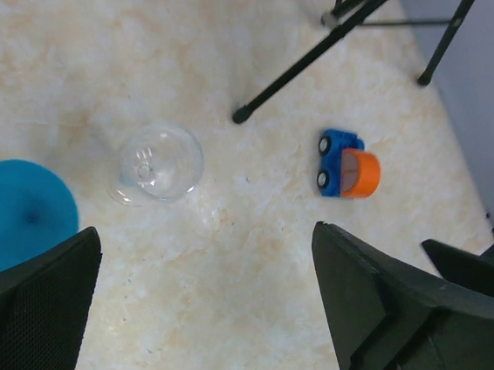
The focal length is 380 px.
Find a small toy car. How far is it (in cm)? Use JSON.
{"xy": [347, 180], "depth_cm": 48.7}
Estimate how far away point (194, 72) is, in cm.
48.0
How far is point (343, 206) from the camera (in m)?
0.546
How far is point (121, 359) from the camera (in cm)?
43.2
